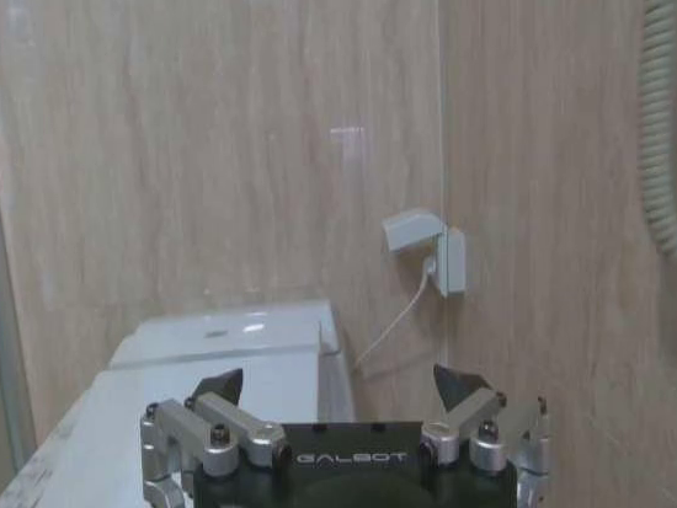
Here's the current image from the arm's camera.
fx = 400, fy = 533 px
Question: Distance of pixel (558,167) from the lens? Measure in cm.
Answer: 47.6 cm

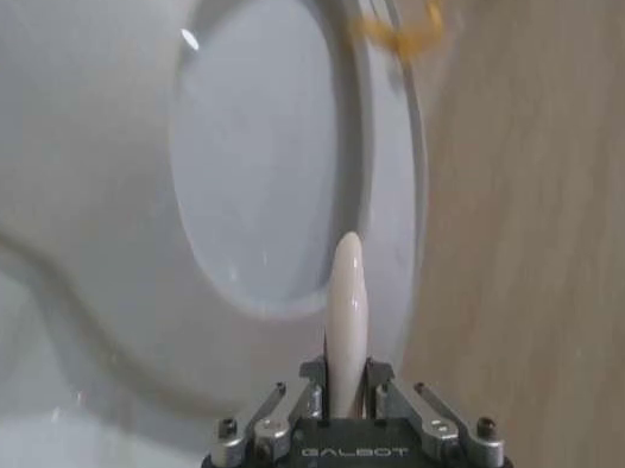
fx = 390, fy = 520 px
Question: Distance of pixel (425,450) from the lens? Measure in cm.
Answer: 12.5 cm

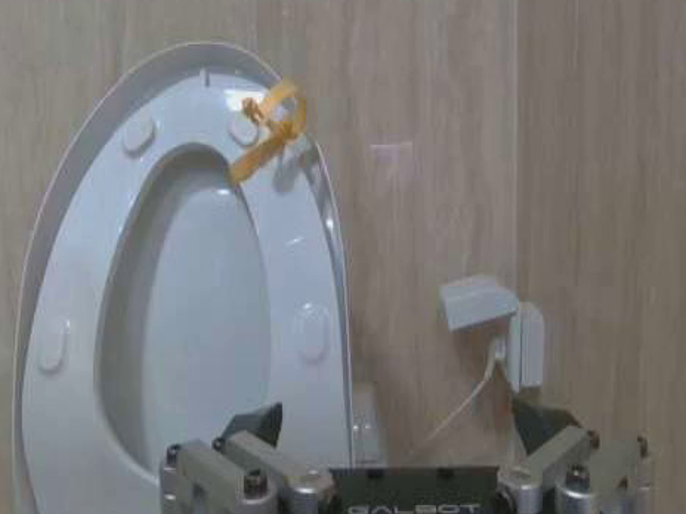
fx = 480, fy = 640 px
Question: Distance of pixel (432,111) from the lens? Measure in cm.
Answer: 88.1 cm

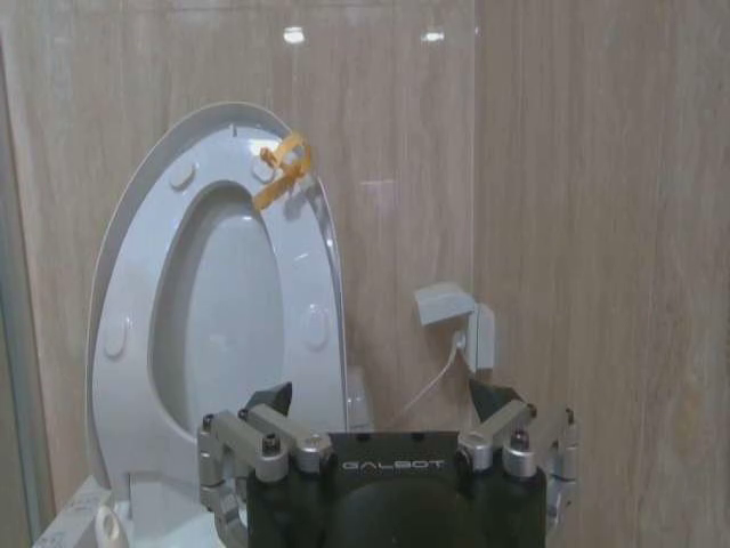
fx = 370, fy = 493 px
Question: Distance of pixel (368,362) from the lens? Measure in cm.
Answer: 93.2 cm

